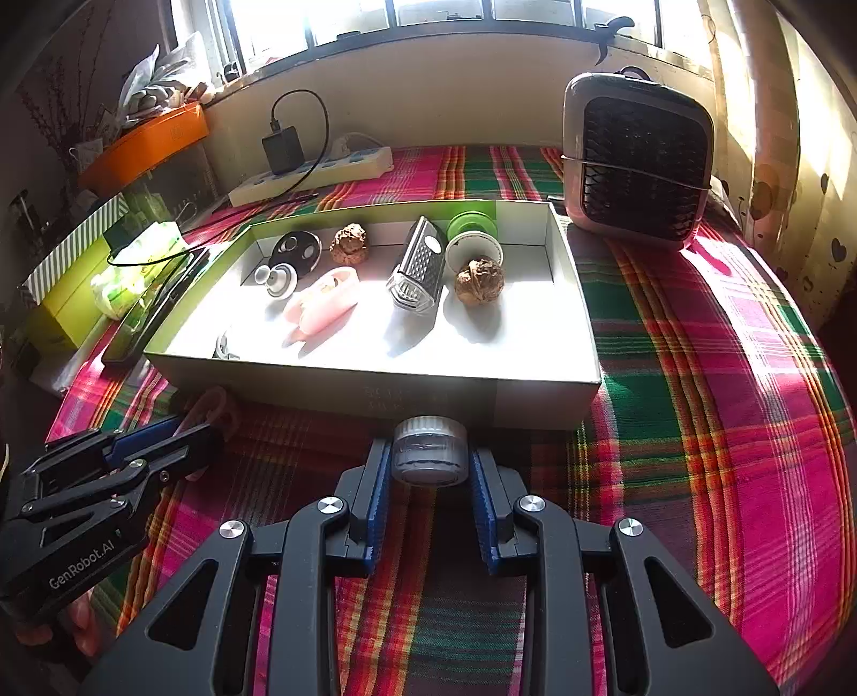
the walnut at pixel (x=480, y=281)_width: 2.8 cm.
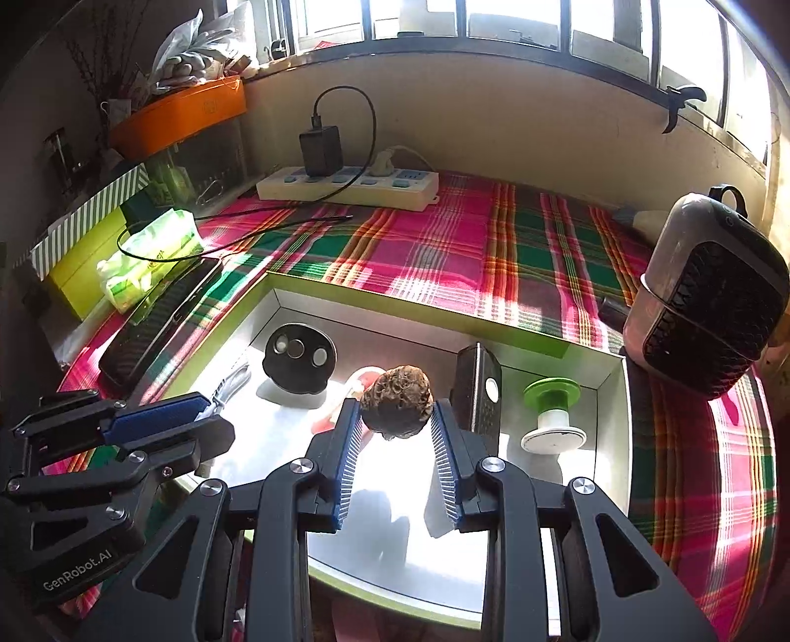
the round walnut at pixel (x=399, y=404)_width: 2.8 cm.
